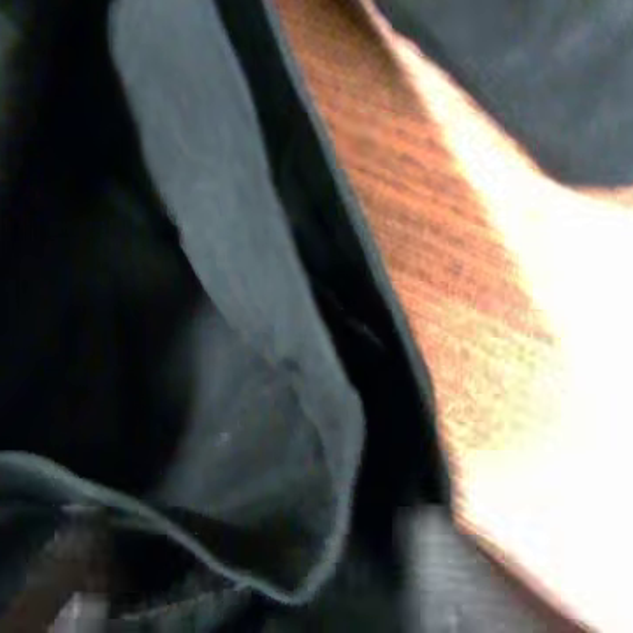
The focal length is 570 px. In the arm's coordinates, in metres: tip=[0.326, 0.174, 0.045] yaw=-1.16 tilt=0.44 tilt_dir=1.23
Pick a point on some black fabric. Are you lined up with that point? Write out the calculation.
Black fabric: at (618, 80)
Where the gripper would land: (336, 434)
Error right in the picture ≈ 0.055 m
Error up in the picture ≈ 0.079 m
Picture right, in the arm's axes = (cos(yaw), sin(yaw)) = (cos(-1.16), sin(-1.16)) = (0.399, -0.917)
Picture up, in the arm's axes = (-sin(yaw), cos(yaw)) = (0.917, 0.399)
Move = error right × picture right + error up × picture up = 0.055 × (0.399, -0.917) + 0.079 × (0.917, 0.399) = (0.094, -0.019) m
New position = tip + move = (0.326, 0.174) + (0.094, -0.019) = (0.420, 0.155) m
Distance to move = √(0.094² + (-0.019)²) = 0.096 m
Lined up (within 0.02 m)? 0.096 ≥ 0.02, so no
